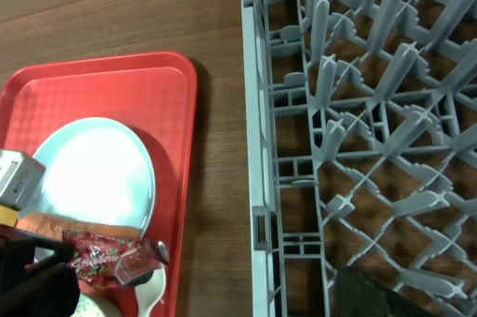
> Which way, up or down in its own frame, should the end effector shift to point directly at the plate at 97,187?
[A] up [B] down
[B] down
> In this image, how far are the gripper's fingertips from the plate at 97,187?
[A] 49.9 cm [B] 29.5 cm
[B] 29.5 cm
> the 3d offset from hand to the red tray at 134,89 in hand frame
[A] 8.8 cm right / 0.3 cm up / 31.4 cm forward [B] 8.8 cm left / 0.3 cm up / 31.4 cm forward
[B] 8.8 cm left / 0.3 cm up / 31.4 cm forward
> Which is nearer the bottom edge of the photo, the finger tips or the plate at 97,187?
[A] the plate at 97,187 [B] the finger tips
[B] the finger tips
